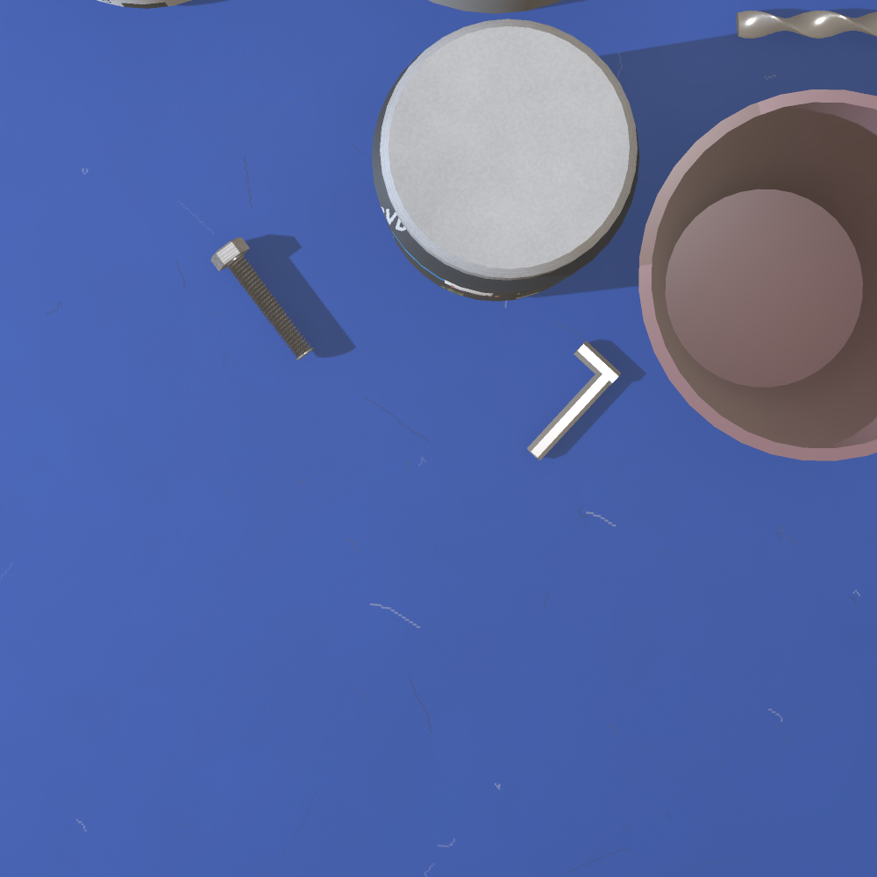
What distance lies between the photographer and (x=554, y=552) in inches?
19.43

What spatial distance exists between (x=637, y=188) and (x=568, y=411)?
0.215ft

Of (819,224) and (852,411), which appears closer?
(852,411)

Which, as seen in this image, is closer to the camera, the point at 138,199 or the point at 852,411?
the point at 852,411

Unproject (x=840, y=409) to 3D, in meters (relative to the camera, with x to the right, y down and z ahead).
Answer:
(0.103, -0.007, 0.445)

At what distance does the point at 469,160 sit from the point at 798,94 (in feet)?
0.265

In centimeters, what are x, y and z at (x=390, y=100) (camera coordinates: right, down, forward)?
(-1.1, -7.7, 39.5)

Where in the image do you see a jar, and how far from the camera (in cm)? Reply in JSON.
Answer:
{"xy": [504, 159], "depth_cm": 39.3}

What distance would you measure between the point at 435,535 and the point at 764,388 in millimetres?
101

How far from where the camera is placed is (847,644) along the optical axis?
19.47 inches

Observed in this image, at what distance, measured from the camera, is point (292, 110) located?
0.488 metres

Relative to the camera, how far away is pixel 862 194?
1.508 feet

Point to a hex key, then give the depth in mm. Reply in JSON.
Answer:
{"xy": [579, 401], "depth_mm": 487}

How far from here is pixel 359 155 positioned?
1.601ft

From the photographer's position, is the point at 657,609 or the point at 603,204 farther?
the point at 657,609

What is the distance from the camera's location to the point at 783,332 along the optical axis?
19.15 inches

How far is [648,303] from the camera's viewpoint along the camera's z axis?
41.1cm

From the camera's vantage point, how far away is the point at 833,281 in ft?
1.594
